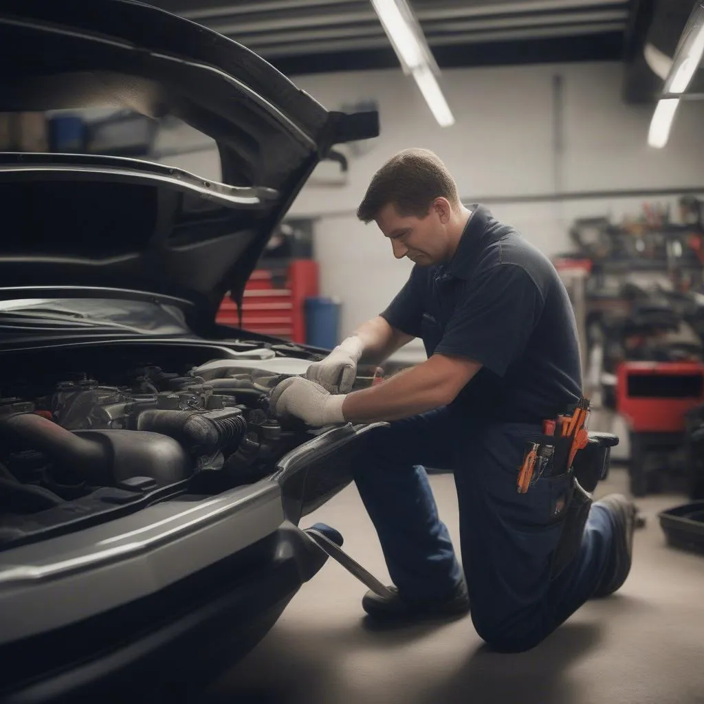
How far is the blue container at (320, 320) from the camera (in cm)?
539.1
